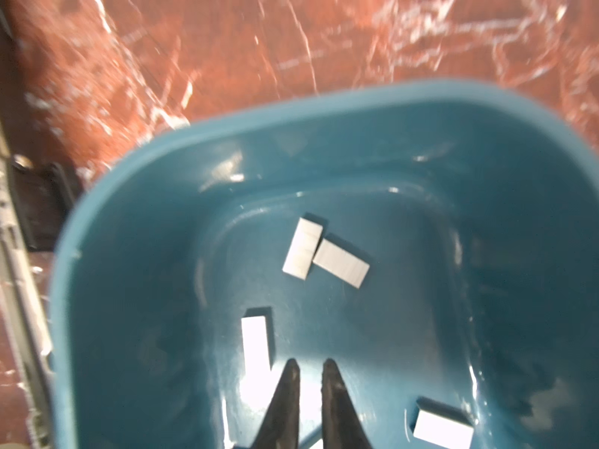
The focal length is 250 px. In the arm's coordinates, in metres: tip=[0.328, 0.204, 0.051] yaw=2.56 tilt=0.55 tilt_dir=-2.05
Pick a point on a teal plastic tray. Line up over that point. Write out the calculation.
Teal plastic tray: pixel (495, 318)
Spot straight below the gripper: (309, 336)
Error right in the picture ≈ 0.086 m
Error up in the picture ≈ 0.012 m
Picture right, in the arm's axes = (cos(yaw), sin(yaw)) = (cos(2.56), sin(2.56)) = (-0.836, 0.549)
Picture up, in the arm's axes = (-sin(yaw), cos(yaw)) = (-0.549, -0.836)
Move = error right × picture right + error up × picture up = 0.086 × (-0.836, 0.549) + 0.012 × (-0.549, -0.836) = (-0.078, 0.037) m
Target = tip + move = (0.328, 0.204) + (-0.078, 0.037) = (0.250, 0.241) m
Length of the move = √((-0.078)² + 0.037²) = 0.086 m
Lined up before moving (within 0.02 m)? 0.086 ≥ 0.02, so no
